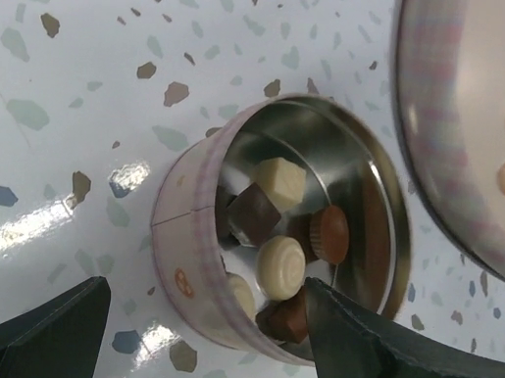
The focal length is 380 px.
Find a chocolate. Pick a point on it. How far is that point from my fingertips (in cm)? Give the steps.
Where the fingertips would meet: at (204, 285), depth ≈ 14.8 cm
Chocolate: at (253, 214), depth ≈ 21.2 cm
Forward = object depth - fingertip depth = 21.2 - 14.8 = 6.4 cm
Right of the fingertips ≈ 2.3 cm
Down from the fingertips ≈ -2.9 cm
Straight-line distance = sqrt(forward^2 + right^2 + down^2) = sqrt(6.4^2 + 2.3^2 + (-2.9)^2) = 7.4 cm
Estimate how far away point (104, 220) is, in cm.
19.3
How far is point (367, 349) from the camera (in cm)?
8.6
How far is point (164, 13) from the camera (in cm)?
22.8
